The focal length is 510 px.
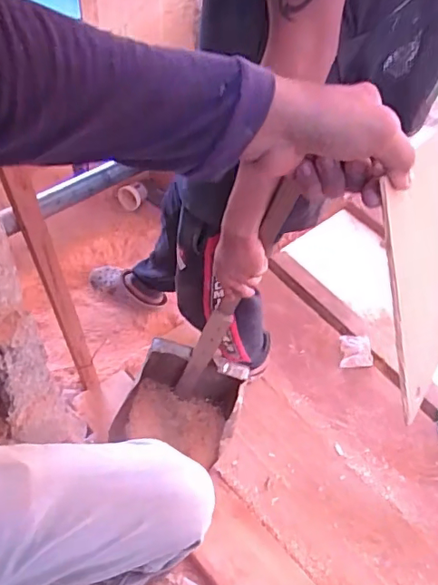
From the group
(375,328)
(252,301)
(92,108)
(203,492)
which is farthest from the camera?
(375,328)

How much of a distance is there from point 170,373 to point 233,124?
0.996m

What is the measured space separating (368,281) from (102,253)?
104.1 cm

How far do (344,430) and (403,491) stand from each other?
23.6 cm

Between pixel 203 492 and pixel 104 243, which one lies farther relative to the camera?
pixel 104 243

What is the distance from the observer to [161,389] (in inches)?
52.89

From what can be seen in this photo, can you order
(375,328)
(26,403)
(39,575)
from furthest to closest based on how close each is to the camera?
(375,328)
(26,403)
(39,575)

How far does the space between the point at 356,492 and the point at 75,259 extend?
3.991 feet

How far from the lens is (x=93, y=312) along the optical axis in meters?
1.735

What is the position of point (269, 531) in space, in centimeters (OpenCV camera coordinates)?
(13.5, 63.3, 131.5)

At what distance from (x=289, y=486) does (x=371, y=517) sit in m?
0.241

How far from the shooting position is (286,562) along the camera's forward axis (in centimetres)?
126.7

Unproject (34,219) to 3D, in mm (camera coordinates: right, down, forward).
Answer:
(-359, -140, 1006)

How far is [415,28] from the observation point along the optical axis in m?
0.677

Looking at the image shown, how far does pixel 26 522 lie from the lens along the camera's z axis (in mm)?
459

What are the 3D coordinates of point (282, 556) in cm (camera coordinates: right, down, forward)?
(16.4, 68.0, 127.7)

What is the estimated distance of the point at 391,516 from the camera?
4.633ft

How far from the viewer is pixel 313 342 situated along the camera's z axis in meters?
1.734

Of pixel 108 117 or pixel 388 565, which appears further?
pixel 388 565

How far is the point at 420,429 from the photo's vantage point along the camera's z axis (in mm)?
1606

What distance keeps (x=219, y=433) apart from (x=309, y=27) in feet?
2.927

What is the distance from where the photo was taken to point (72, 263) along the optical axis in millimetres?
1856

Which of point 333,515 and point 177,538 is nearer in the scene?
point 177,538
